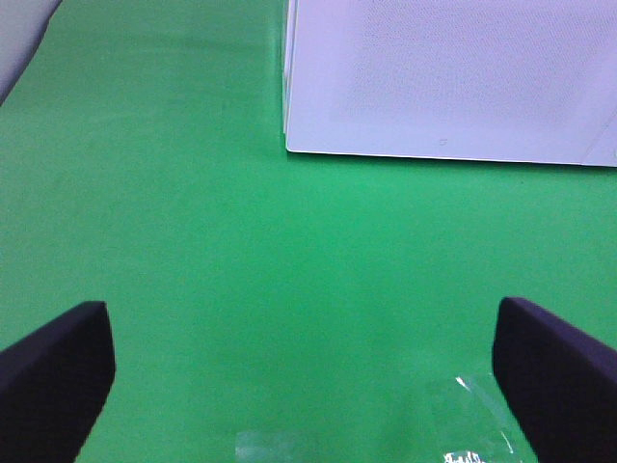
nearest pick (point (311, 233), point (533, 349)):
point (533, 349)
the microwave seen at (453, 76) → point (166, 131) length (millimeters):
314
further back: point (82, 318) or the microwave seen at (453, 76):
microwave seen at (453, 76)
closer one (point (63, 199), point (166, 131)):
point (63, 199)
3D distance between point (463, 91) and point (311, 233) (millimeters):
201
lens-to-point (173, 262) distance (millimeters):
423
